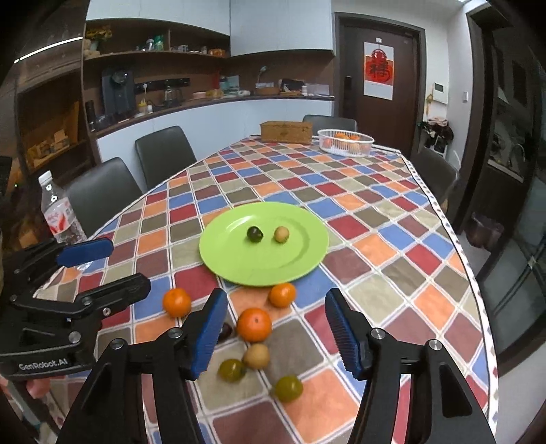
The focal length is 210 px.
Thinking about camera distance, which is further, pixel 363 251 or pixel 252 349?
pixel 363 251

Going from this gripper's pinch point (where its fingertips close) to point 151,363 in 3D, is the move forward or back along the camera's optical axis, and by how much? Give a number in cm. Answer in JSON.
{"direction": "back", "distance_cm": 7.0}

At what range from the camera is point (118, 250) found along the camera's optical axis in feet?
1.177

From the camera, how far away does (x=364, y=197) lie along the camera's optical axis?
50.1 cm

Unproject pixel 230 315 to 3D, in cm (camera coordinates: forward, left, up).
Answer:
(25.5, 5.9, -10.3)

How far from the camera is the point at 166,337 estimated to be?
0.230ft

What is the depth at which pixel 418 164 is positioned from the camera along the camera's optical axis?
0.697 meters

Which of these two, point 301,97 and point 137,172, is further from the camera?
point 301,97

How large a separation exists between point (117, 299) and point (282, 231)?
0.282 metres

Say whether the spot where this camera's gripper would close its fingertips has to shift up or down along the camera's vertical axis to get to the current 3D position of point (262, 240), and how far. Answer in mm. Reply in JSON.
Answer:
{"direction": "up", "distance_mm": 28}

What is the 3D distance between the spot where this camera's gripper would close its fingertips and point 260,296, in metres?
0.159

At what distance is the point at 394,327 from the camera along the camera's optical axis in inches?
8.93

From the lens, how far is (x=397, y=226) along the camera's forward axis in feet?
1.317

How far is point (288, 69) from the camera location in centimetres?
170.1

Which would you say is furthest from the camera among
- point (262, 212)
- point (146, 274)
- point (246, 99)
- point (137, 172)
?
point (246, 99)

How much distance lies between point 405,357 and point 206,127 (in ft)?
5.655

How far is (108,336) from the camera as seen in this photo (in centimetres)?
20.7

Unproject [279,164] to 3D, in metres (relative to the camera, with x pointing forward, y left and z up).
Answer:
(0.699, -0.013, 0.243)

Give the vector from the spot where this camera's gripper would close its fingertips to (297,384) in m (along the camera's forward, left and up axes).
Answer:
(0.037, -0.019, -0.108)

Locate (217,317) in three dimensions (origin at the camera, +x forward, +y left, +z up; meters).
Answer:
(0.101, 0.030, -0.043)

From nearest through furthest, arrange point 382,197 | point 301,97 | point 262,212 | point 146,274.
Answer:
point 146,274 → point 262,212 → point 382,197 → point 301,97

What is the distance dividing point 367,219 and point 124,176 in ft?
3.237

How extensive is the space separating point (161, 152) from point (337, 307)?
124.9 cm

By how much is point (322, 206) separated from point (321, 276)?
21.0 centimetres

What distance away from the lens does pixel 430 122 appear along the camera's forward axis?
1415 millimetres

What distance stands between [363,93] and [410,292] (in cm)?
233.9
